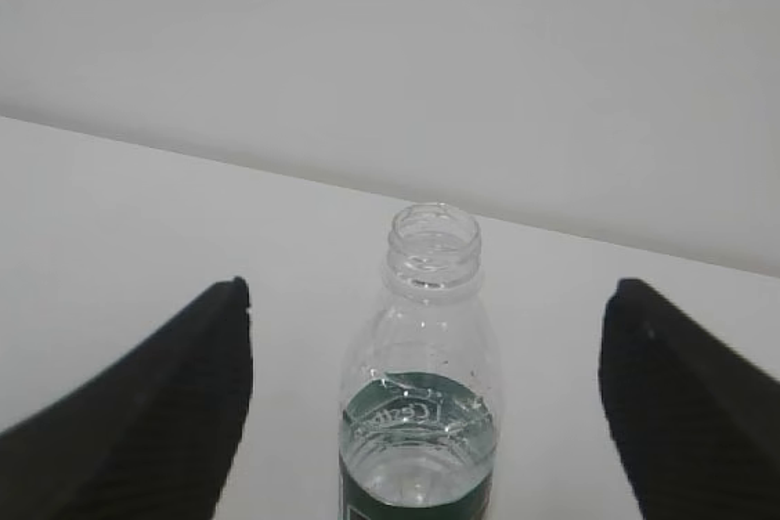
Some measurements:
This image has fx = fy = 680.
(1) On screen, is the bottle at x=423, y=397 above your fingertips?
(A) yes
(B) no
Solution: (B)
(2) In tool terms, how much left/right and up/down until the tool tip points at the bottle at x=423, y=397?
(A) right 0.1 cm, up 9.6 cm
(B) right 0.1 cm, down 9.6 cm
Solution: (B)
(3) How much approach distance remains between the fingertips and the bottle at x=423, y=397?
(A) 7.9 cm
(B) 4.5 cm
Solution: (A)
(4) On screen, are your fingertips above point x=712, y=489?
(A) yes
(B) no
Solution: (A)
